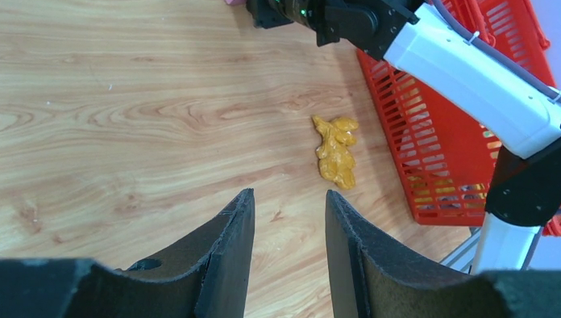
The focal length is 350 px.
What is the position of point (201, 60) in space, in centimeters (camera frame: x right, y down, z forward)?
(-10.8, -13.6, 48.2)

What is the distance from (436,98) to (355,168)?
17.9 centimetres

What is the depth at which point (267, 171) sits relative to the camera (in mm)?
501

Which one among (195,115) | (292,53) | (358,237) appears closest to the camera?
(358,237)

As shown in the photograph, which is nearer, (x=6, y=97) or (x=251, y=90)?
(x=6, y=97)

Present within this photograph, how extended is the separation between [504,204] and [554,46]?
49.9 cm

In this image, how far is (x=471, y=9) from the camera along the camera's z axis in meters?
0.484

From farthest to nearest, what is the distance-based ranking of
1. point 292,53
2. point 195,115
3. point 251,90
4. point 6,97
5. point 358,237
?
point 292,53, point 251,90, point 195,115, point 6,97, point 358,237

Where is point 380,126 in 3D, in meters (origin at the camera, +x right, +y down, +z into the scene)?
(0.200, -0.065, 0.686)

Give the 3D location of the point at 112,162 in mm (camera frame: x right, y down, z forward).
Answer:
(-183, 4, 384)

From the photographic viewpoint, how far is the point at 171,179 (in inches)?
16.46

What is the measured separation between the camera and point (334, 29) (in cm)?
36.5

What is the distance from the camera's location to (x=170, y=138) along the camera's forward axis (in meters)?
0.429

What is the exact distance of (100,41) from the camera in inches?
16.05

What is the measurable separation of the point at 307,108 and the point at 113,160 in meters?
0.310

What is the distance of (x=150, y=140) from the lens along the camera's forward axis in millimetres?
414

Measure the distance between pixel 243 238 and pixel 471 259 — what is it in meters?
0.816

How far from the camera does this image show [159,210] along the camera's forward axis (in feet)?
1.317

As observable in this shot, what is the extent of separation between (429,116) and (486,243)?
24.7 cm

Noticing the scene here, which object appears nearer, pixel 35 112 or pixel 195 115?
pixel 35 112

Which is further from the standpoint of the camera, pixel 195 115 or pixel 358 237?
pixel 195 115

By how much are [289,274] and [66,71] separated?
36.6 cm

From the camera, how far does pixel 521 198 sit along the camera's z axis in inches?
13.73
